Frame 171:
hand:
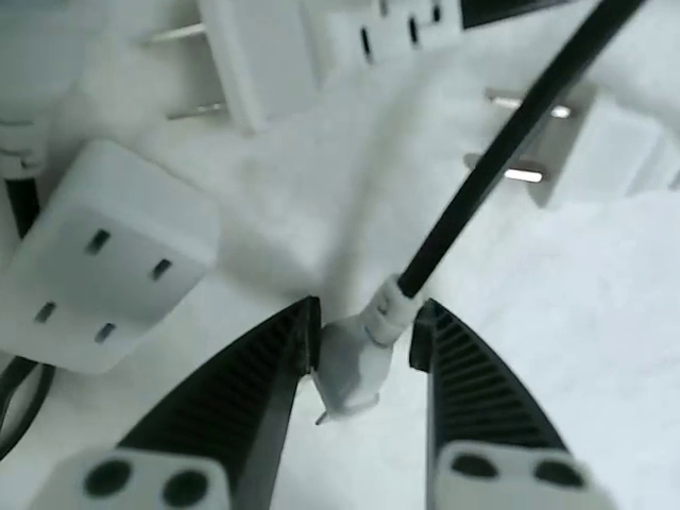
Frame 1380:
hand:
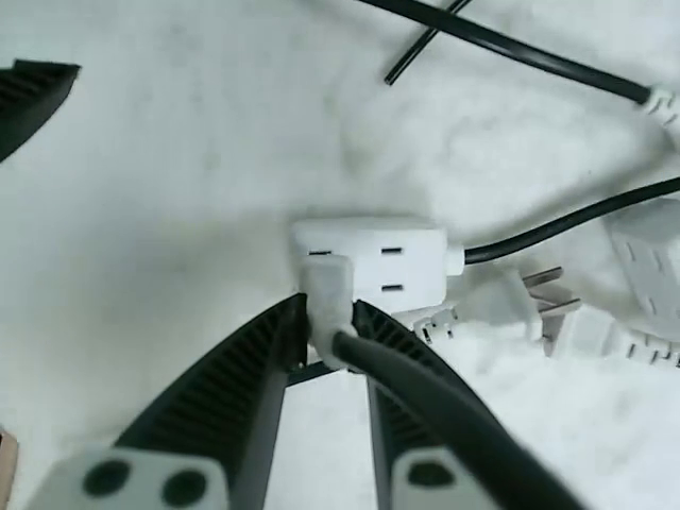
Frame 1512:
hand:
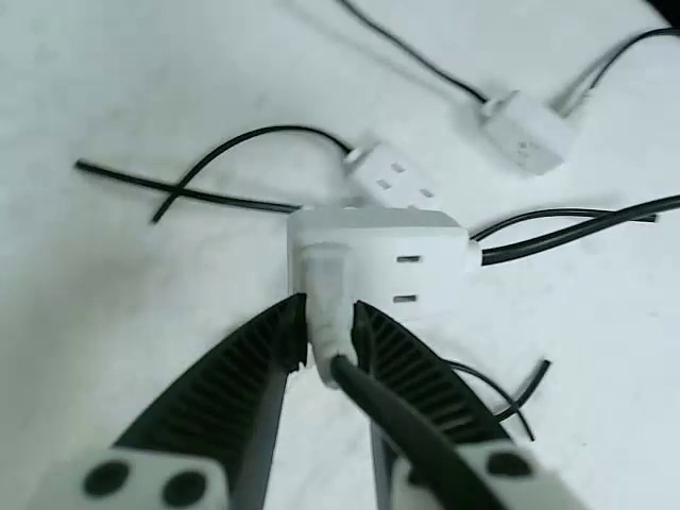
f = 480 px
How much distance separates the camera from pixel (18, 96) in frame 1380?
Pixel (18, 96) in frame 1380 sits about 0.101m away.
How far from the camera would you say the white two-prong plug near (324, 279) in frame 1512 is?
The depth is 0.132m.
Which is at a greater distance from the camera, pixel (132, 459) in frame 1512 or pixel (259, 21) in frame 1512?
I'd go with pixel (259, 21) in frame 1512.
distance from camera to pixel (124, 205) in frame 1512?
0.265m, roughly.
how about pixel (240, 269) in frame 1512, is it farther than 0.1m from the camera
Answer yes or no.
Yes
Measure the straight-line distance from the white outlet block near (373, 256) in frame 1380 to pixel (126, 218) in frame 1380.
I get 0.087m.
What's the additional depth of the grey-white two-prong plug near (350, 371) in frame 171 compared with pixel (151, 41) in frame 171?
Looks like 0.031m.
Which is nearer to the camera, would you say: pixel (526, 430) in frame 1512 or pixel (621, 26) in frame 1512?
Pixel (526, 430) in frame 1512 is nearer.
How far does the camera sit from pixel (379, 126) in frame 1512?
Around 0.288m.
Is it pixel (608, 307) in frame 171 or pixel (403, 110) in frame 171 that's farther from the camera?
Pixel (608, 307) in frame 171.
